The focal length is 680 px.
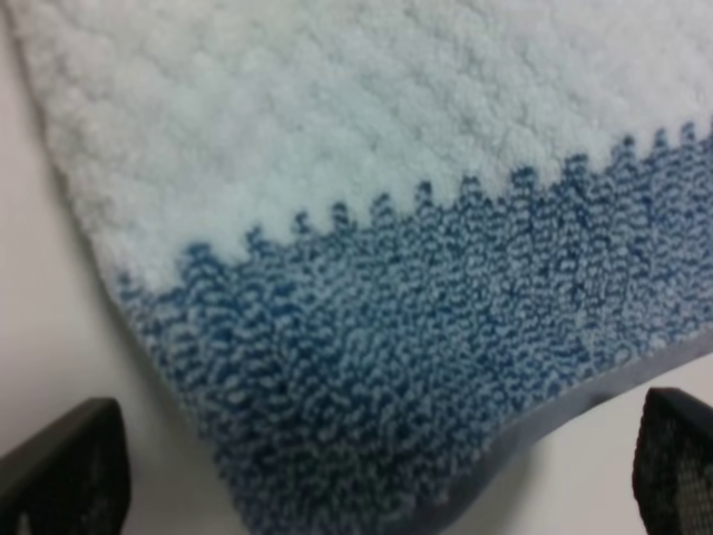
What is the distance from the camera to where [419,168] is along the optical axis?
105 millimetres

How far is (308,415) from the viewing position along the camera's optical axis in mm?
93

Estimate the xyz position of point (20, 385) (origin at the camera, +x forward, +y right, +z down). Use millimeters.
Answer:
(110, -55, 19)

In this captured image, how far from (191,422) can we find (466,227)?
52 mm

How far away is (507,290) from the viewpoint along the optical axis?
0.12 meters

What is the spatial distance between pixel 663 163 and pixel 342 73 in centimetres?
5.8

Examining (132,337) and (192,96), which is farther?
(132,337)

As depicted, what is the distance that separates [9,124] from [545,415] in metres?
0.10

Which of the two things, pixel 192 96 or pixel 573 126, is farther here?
pixel 573 126

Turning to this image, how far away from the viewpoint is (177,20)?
0.283ft

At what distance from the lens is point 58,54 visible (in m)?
0.08

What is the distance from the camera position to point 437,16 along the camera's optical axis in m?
0.10

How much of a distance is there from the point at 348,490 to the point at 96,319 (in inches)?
1.96

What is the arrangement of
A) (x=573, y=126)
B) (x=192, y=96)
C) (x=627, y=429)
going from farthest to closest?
1. (x=627, y=429)
2. (x=573, y=126)
3. (x=192, y=96)

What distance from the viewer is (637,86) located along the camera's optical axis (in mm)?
111

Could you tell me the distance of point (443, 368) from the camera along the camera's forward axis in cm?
10.7

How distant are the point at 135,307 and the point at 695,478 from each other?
88mm

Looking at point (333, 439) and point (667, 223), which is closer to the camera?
point (333, 439)

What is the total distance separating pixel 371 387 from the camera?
97 millimetres

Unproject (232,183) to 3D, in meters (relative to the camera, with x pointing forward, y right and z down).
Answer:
(0.093, -0.017, -0.012)

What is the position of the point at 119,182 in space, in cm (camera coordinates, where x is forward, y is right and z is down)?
(8.8, -3.1, -1.1)

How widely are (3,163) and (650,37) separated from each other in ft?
0.33

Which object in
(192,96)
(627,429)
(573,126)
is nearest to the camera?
(192,96)
